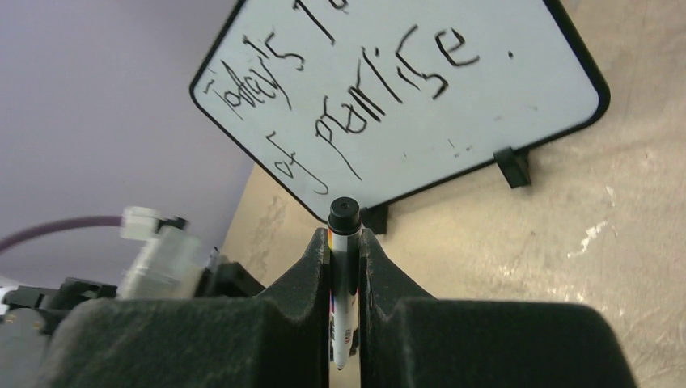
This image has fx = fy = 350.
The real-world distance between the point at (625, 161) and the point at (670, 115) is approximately 0.033 m.
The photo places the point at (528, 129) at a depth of 0.235 m.
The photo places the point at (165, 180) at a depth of 0.716 m.
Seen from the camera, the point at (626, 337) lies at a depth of 0.189 m.
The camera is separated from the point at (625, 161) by 0.216 m.
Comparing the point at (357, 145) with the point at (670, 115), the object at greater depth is the point at (357, 145).
